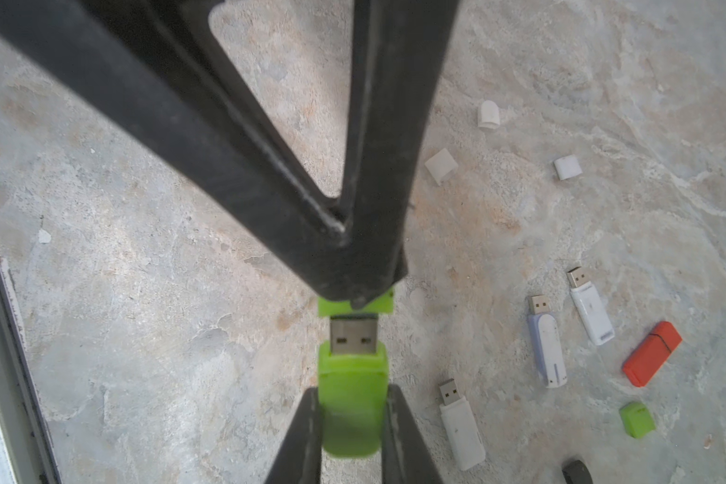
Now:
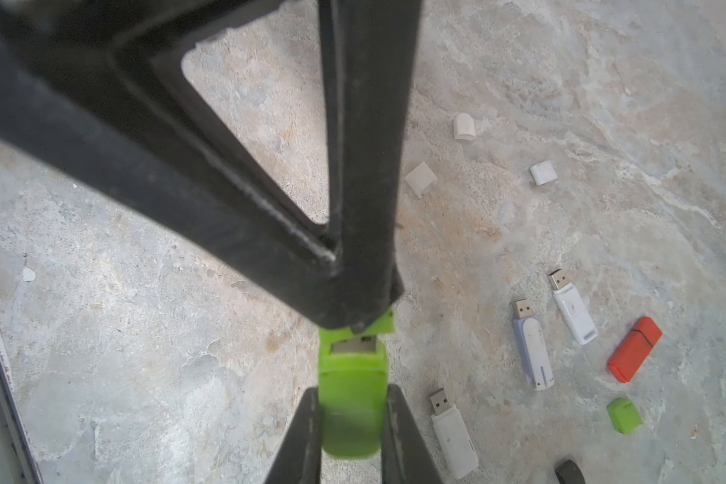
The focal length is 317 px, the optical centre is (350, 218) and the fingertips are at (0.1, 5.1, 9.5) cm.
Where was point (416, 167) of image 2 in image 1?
[436, 152]
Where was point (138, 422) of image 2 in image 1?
[147, 390]
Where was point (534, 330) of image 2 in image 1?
[549, 327]
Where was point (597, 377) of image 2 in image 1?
[611, 379]
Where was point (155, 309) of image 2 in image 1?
[167, 279]
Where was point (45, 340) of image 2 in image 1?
[59, 302]
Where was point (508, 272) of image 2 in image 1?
[525, 266]
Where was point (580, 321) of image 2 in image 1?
[596, 321]
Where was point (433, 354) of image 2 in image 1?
[445, 344]
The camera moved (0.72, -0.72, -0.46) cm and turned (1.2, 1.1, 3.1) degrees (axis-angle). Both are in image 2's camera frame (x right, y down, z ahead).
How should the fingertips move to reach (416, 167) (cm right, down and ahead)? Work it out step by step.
Match in image 1: (436, 152)
Lens distortion: small, but non-square pixels can throw off triangulation
Depth: about 25.6 cm
Right of the camera: about 5.3 cm
Down from the camera: about -3.8 cm
From the fingertips = (right, down, depth) - fingertips = (5.3, -3.8, 25.6) - (0.1, 5.1, 9.5) = (5.2, -8.9, 16.1) cm
Between the fingers? no
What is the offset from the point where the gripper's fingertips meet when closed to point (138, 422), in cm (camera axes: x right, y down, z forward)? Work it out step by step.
Match in image 1: (147, 390)
Lens distortion: small, but non-square pixels can throw off triangulation
Depth: about 18.4 cm
Right of the camera: about -12.3 cm
Down from the camera: about 11.0 cm
From the fingertips = (right, down, depth) - fingertips = (-12.3, 11.0, 18.4) - (0.1, 5.1, 9.5) = (-12.4, 5.9, 8.9) cm
Between the fingers? no
